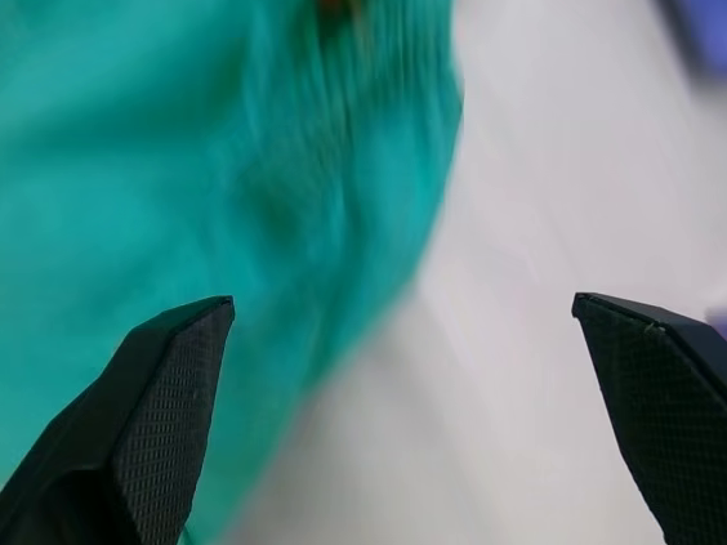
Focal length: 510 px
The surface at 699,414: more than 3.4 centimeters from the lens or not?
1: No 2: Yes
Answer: 2
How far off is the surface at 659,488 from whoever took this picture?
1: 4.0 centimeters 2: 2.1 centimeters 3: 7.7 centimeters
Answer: 3
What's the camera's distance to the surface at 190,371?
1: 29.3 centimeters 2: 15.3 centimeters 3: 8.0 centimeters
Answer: 3
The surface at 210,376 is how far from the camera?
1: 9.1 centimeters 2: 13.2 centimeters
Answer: 1
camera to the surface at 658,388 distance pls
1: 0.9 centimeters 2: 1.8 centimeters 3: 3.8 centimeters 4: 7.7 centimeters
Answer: 4
